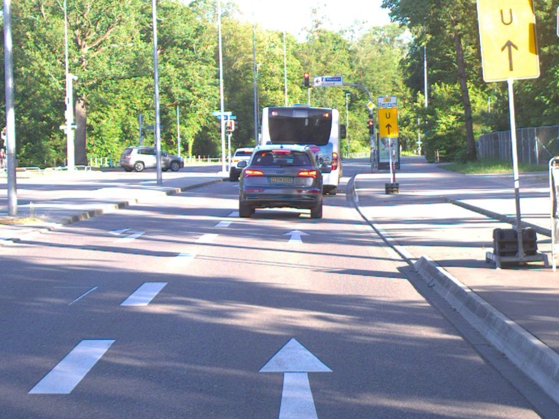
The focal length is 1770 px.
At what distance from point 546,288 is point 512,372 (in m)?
4.45

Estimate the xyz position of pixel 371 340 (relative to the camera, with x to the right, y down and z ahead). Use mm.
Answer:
(692, 987, 13382)

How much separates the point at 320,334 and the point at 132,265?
8341mm

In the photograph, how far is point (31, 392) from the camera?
10.6 meters

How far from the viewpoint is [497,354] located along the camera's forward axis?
12.6 m

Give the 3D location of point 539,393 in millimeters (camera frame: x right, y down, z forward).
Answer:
(1569, 1104, 10682)

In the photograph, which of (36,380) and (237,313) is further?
(237,313)

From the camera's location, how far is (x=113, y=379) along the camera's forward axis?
11.1 m

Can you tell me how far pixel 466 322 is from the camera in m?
14.7

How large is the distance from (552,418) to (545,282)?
703cm

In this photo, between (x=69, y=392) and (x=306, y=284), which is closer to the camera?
(x=69, y=392)

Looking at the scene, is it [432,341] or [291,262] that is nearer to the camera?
[432,341]

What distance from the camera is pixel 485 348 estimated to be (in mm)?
12992

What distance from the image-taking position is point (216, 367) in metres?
11.6

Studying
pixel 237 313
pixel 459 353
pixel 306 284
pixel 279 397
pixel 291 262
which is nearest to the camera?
pixel 279 397

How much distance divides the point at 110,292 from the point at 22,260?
18.6ft

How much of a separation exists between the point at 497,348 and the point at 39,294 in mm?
5855

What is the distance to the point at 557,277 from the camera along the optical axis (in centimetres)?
1713

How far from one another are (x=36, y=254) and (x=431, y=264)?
5554mm

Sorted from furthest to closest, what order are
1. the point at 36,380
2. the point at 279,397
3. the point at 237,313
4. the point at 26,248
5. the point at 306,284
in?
the point at 26,248 > the point at 306,284 > the point at 237,313 > the point at 36,380 > the point at 279,397

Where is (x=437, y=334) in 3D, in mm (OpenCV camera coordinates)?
(1229, 969, 13794)

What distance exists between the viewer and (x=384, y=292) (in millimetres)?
17600

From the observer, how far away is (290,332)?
14.0m
